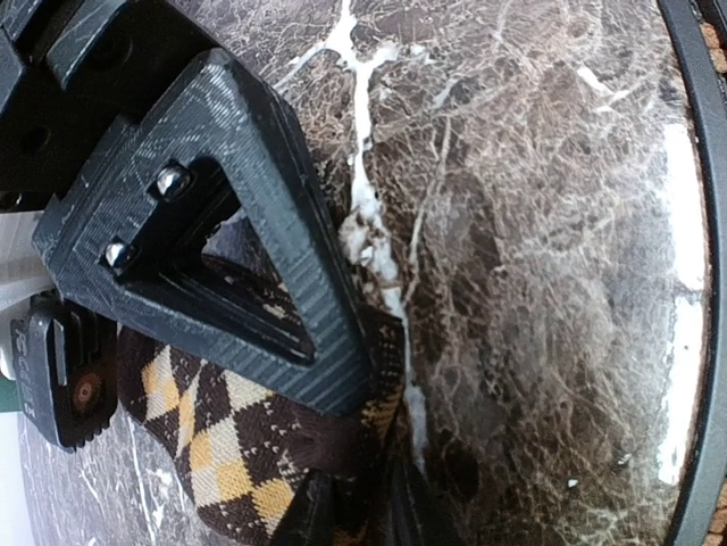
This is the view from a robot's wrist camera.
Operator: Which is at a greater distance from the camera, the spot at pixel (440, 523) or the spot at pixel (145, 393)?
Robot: The spot at pixel (145, 393)
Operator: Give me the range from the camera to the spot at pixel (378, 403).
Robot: 0.090 meters
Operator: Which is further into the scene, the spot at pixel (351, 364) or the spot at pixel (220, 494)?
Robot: The spot at pixel (220, 494)
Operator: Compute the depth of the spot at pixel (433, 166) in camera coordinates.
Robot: 0.104 meters
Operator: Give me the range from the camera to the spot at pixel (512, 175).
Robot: 0.091 meters
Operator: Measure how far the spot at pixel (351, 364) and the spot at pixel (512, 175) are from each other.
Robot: 0.061 meters
